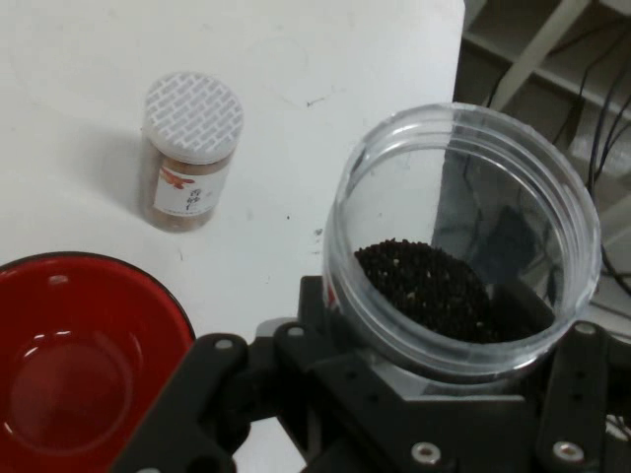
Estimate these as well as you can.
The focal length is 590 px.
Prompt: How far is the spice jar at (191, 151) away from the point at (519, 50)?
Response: 106.5 cm

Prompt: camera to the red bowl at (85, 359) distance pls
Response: 40.7 cm

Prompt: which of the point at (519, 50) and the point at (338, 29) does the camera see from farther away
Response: The point at (519, 50)

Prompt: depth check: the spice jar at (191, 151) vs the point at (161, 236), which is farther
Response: The point at (161, 236)

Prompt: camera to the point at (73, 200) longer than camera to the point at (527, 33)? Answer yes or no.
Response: No

